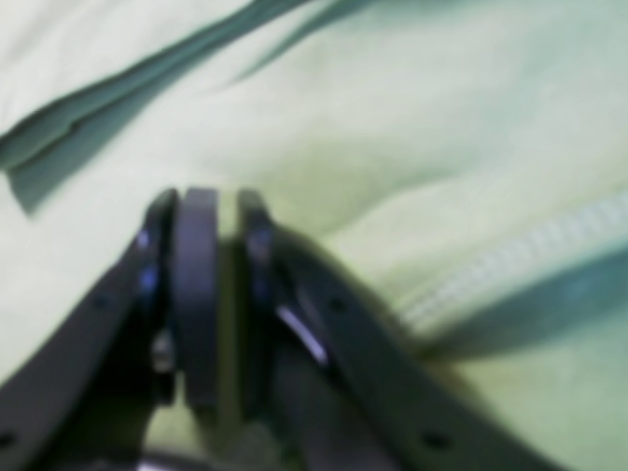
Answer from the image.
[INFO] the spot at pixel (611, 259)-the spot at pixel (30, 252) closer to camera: the spot at pixel (611, 259)
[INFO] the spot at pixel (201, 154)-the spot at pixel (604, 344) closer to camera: the spot at pixel (604, 344)
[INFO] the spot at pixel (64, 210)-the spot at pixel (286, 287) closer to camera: the spot at pixel (286, 287)
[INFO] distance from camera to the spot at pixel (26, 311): 13.5 centimeters
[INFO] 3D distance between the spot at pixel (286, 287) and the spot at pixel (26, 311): 9.2 centimeters
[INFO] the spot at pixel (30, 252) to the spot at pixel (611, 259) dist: 14.1 centimeters
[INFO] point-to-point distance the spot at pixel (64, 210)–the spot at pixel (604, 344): 13.1 centimeters
